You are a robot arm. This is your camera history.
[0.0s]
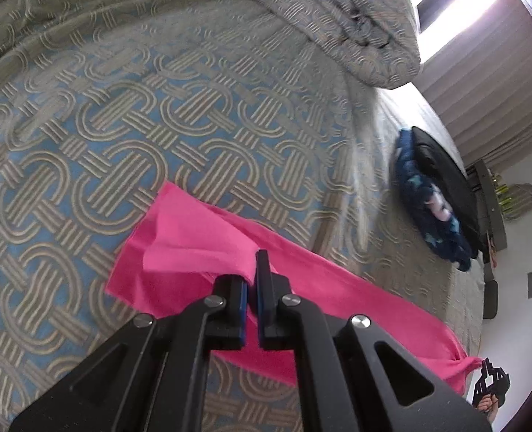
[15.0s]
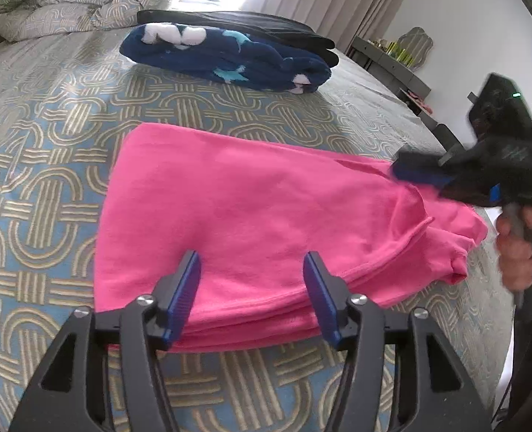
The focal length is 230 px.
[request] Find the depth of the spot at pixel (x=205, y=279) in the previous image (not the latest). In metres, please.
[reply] approximately 0.149 m
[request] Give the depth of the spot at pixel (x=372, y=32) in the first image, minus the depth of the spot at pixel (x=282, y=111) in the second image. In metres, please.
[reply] 0.085 m
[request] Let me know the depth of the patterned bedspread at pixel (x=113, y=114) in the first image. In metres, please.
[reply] approximately 0.157 m
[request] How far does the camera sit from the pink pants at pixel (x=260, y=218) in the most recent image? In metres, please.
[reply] approximately 0.139 m
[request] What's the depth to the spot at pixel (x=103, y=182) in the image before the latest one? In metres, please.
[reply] approximately 0.139 m
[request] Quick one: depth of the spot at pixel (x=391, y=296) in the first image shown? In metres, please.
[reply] approximately 0.248 m
